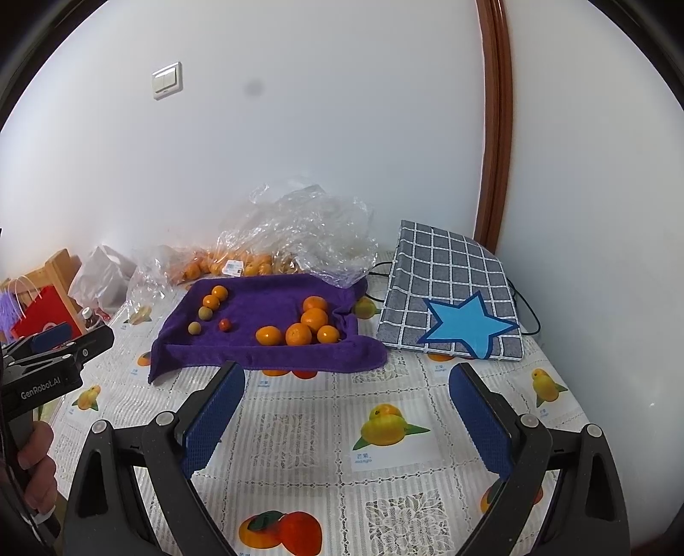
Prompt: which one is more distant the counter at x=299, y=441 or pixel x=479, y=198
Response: pixel x=479, y=198

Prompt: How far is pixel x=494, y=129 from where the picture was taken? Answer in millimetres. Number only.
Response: 475

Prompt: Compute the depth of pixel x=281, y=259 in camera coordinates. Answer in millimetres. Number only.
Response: 577

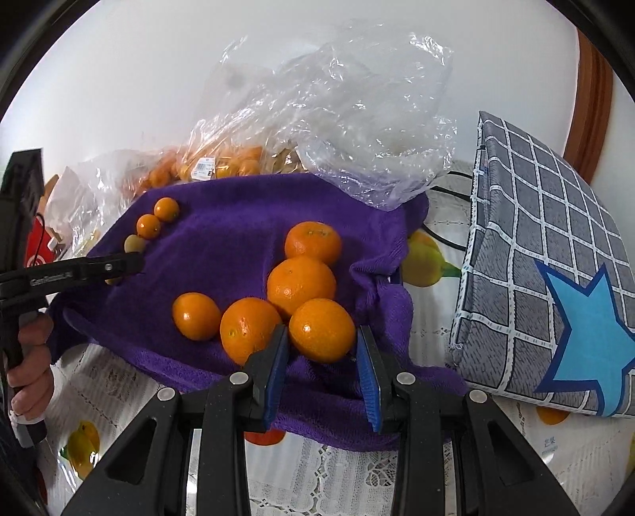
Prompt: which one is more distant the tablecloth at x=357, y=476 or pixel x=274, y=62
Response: pixel x=274, y=62

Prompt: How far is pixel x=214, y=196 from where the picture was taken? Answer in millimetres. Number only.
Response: 259

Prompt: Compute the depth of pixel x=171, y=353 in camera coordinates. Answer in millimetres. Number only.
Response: 145

